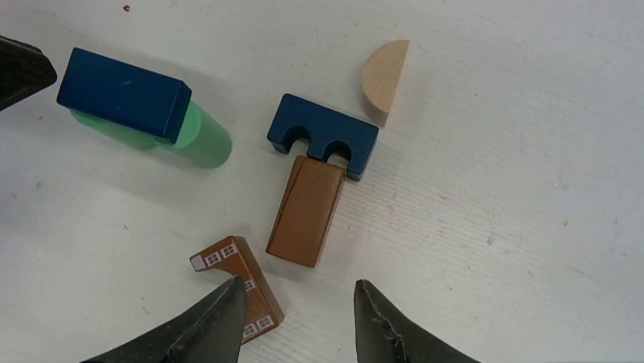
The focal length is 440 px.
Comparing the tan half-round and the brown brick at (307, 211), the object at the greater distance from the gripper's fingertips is the tan half-round.
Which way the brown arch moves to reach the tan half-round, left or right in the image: right.
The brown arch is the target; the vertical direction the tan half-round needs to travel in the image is down.
